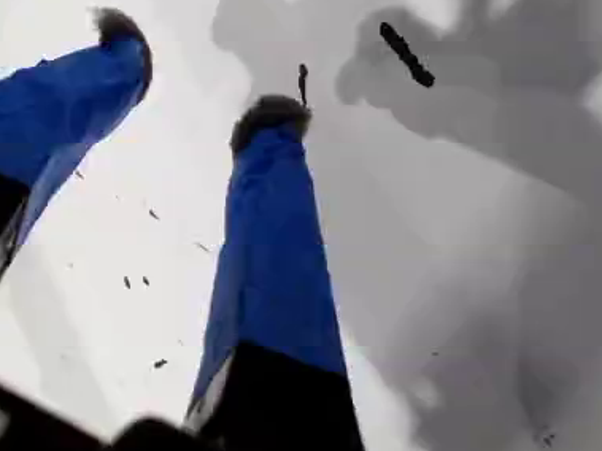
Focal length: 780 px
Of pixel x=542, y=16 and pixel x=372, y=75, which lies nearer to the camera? It looks like pixel x=542, y=16 is nearer.
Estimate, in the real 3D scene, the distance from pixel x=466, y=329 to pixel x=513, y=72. 53 millimetres
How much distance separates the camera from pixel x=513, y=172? It's 145 millimetres away.
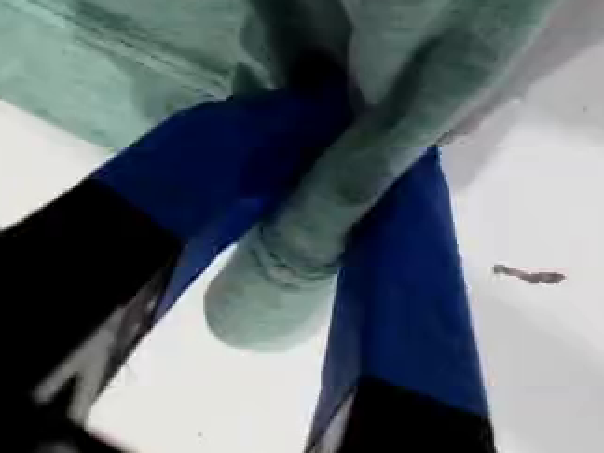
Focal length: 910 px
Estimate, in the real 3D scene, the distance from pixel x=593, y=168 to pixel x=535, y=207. 13 millimetres
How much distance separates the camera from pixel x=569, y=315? It's 160 millimetres away.
